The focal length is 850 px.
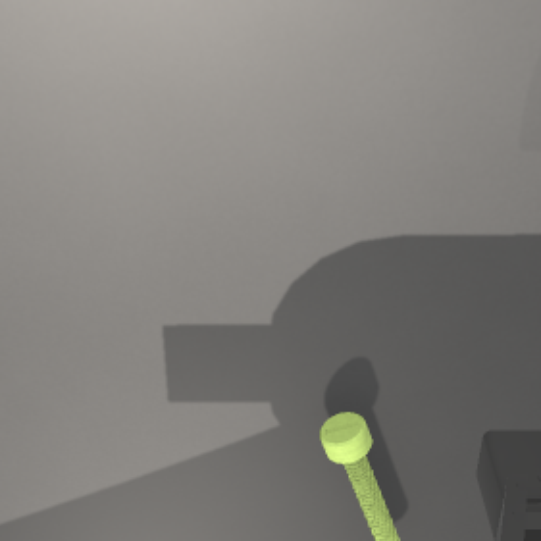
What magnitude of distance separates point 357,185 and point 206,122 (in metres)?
0.02

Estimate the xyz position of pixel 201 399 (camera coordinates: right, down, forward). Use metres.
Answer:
(-0.011, 0.020, 0.135)

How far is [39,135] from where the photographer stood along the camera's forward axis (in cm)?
11.2

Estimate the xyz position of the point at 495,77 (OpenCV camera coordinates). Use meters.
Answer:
(0.029, -0.025, 0.109)

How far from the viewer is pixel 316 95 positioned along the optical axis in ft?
0.36

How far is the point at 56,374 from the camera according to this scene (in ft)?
0.43

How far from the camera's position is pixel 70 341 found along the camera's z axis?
0.13m

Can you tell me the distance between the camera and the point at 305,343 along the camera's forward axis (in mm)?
130

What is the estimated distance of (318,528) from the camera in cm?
15.1

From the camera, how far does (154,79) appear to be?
0.11 metres

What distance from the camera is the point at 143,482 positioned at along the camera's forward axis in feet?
0.47

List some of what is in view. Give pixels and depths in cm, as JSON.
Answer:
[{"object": "bolt", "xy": [351, 451], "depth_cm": 13.1}]
